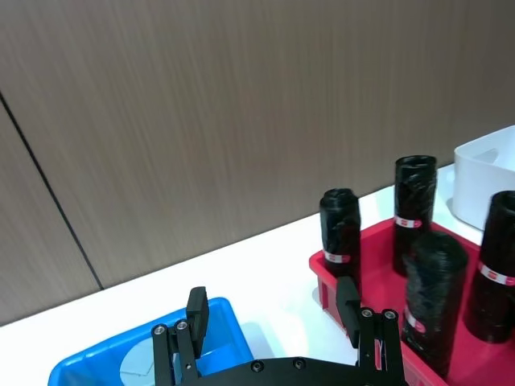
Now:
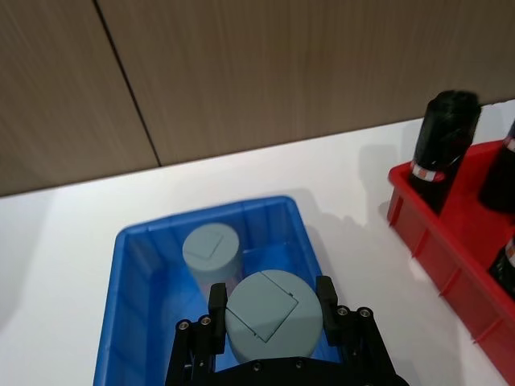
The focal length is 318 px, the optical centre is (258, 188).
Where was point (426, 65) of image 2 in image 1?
[328, 165]
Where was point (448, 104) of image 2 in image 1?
[333, 200]
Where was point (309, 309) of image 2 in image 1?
out of view
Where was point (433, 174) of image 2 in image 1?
[340, 256]
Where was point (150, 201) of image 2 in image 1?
[91, 327]
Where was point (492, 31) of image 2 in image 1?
[369, 135]
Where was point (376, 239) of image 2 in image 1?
[313, 324]
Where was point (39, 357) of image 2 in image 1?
out of view
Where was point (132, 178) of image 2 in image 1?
[72, 306]
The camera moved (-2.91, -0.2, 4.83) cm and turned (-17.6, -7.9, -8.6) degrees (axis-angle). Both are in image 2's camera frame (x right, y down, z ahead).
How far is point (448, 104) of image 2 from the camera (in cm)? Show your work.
In image 1: (333, 200)
Lens distortion: small
Without the rotation = (333, 200) rotated by (17.6, 7.9, 8.6) degrees = (389, 114)
Parallax in x = 389 - 448 = -59 px
Pixels from centre = 389 - 258 = 131 px
Depth = (focal length · move right - pixels from centre · move ahead) / parallax = (318 · (-2.91) - 131 · 4.83) / (-59) = (-925.38 - 632.73) / (-59) = -1558.11 / (-59) = 26.4 cm
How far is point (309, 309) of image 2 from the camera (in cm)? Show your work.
In image 1: out of view, so can't triangulate
Estimated depth ≈ 15.9 cm
